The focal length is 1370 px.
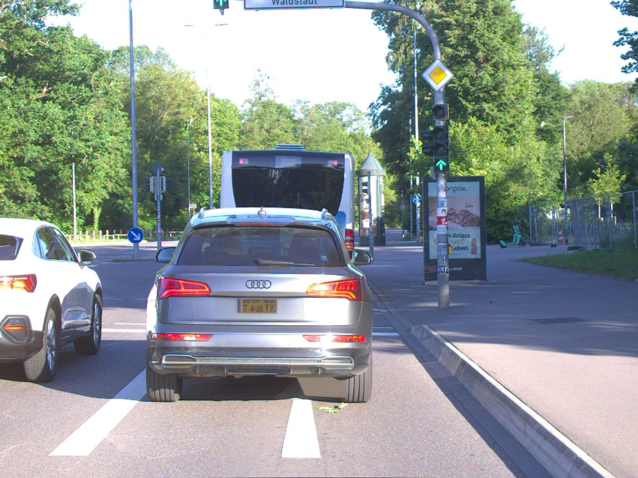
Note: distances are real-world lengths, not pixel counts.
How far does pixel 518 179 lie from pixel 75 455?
211 feet

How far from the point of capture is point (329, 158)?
24389mm

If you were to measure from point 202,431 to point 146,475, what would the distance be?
1.83 m

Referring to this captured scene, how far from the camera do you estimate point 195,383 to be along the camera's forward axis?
11143mm

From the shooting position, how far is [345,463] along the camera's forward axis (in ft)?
28.6

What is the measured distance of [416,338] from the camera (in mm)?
18189

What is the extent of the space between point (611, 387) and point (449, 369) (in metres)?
3.39

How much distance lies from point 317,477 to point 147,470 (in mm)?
1049

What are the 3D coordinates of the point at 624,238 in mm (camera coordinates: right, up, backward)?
(9938, 2, -44532)

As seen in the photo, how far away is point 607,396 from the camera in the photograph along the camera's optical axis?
1052 cm

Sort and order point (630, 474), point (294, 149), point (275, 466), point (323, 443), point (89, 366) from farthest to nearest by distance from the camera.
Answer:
point (294, 149) → point (89, 366) → point (323, 443) → point (275, 466) → point (630, 474)

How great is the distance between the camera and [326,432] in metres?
10.2

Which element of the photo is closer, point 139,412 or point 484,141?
point 139,412

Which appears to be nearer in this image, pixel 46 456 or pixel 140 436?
pixel 46 456

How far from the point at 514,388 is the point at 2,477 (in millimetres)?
4649

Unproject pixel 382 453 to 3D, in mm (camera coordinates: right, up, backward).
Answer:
(422, -1417, -9085)

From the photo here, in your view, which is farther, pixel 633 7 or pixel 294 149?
pixel 633 7

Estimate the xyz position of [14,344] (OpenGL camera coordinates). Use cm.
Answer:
(-269, -93, -1207)

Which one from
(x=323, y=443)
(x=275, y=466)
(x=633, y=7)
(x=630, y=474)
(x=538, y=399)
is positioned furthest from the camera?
(x=633, y=7)

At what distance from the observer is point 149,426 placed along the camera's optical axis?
10.2 m

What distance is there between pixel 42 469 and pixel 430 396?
15.1 ft

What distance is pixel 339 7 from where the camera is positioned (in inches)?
921

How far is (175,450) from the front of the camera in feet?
30.1
